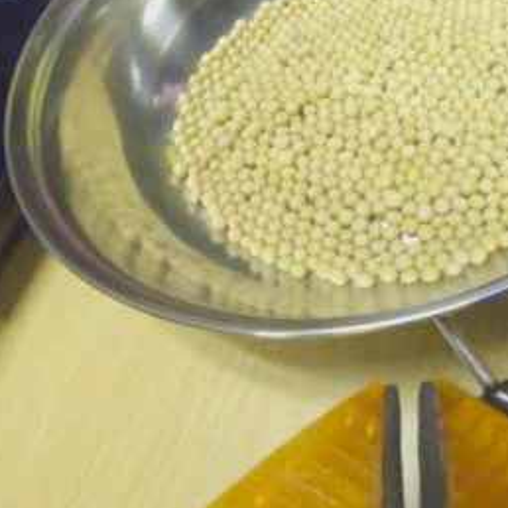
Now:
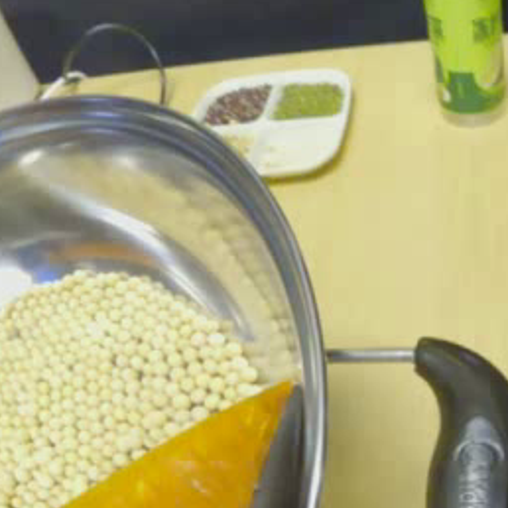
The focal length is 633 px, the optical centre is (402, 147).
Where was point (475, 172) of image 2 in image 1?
out of view
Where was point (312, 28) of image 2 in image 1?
out of view
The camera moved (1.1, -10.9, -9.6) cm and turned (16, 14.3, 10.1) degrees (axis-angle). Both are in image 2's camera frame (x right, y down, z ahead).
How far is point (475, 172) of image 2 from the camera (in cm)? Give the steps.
Same point in image 1: out of view, so can't triangulate
Depth by eye ≈ 50.6 cm
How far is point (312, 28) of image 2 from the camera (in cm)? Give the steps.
Same point in image 1: out of view, so can't triangulate
Depth by eye ≈ 81.2 cm
